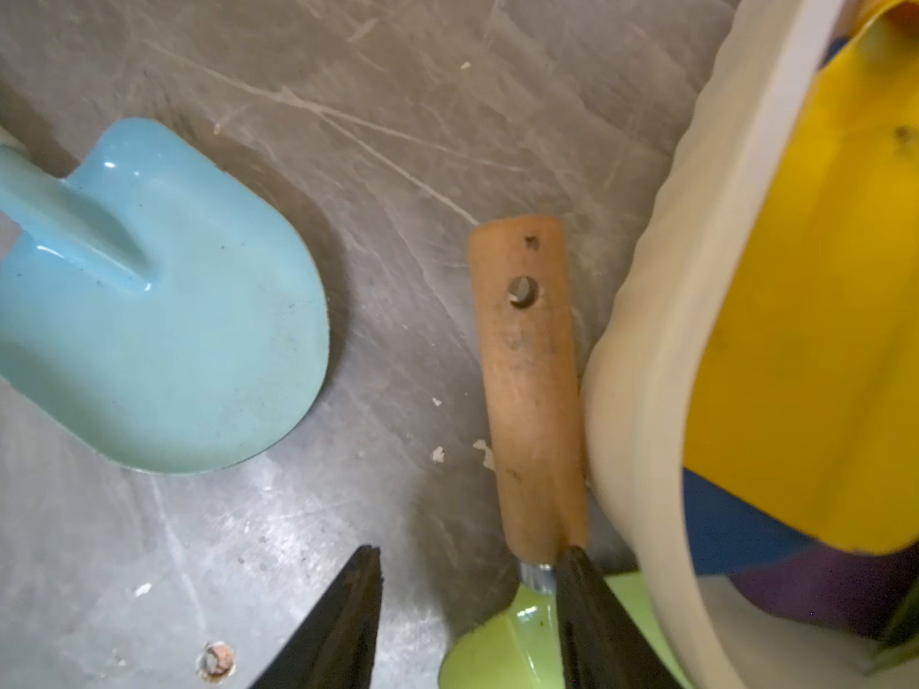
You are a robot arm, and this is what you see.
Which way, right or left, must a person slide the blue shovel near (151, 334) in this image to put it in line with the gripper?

Right.

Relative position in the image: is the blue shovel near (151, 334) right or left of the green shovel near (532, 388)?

Left.

